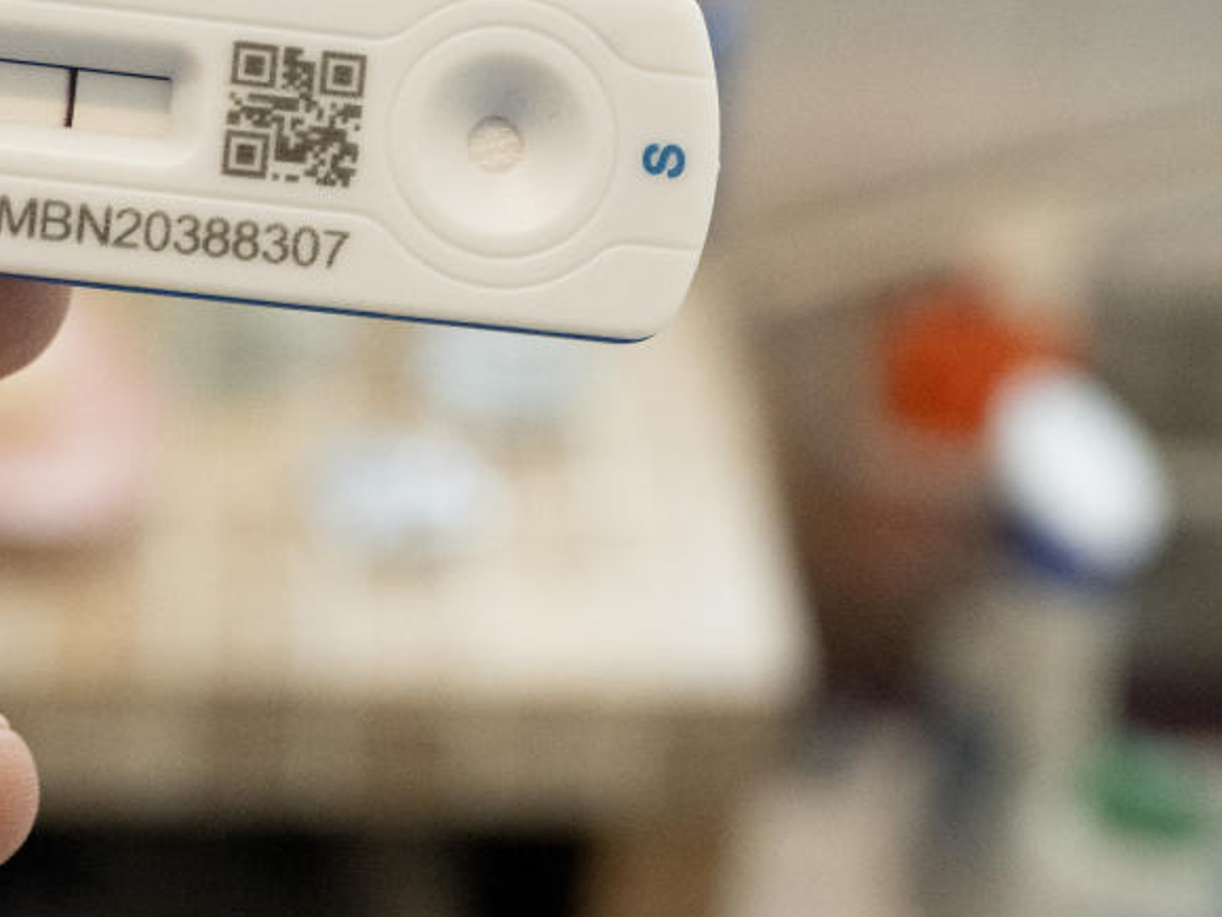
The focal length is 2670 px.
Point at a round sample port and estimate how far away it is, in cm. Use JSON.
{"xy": [504, 140], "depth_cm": 16.0}
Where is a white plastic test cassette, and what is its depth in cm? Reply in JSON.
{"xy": [135, 100], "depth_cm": 15.8}
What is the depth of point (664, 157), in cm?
15.8
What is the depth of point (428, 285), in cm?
15.9
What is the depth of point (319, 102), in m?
0.156
